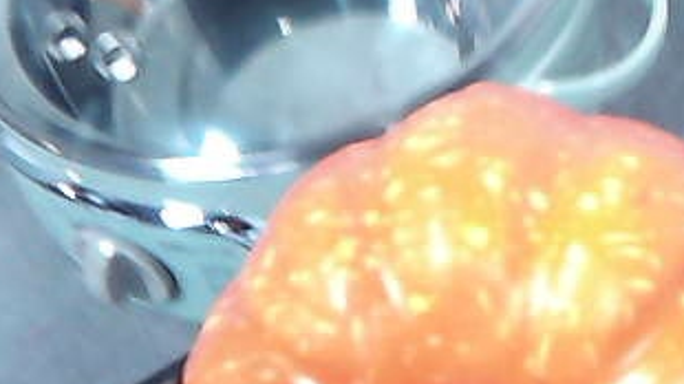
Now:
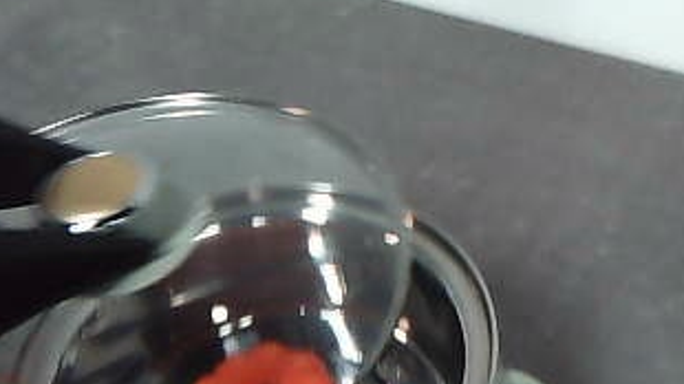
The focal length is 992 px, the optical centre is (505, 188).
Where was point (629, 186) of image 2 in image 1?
out of view
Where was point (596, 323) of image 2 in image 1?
out of view
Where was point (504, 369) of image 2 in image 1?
out of view
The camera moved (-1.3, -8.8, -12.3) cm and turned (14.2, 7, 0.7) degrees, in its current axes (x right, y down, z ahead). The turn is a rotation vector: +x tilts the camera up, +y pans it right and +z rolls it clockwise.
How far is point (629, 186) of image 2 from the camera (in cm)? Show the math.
In image 1: out of view, so can't triangulate
Estimated depth ≈ 77.3 cm
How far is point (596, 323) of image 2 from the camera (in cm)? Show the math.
In image 1: out of view, so can't triangulate
Estimated depth ≈ 67.8 cm
